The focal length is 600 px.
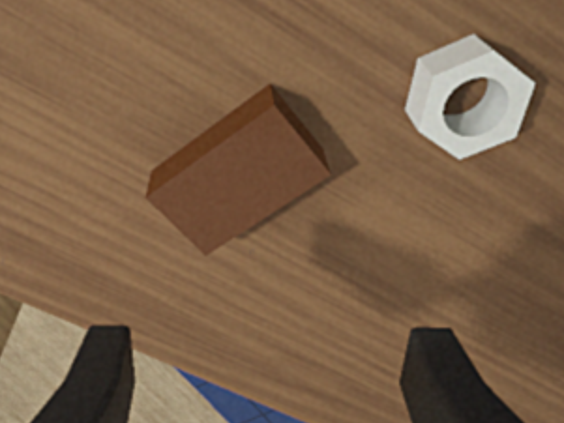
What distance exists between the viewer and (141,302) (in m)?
0.25

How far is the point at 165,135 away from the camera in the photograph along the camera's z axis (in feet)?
0.69

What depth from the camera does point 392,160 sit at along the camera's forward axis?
0.729 feet

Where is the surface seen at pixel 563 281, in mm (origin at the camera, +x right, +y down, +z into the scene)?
(116, 29, 261)

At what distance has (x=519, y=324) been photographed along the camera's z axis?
27.4cm

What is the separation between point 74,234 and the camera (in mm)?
229

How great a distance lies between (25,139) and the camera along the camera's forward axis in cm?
20.5

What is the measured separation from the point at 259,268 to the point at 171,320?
0.155ft

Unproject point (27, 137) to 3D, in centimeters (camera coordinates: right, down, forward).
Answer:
(-9.0, -2.6, 20.5)

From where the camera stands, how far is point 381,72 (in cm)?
20.3

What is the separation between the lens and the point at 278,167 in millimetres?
198
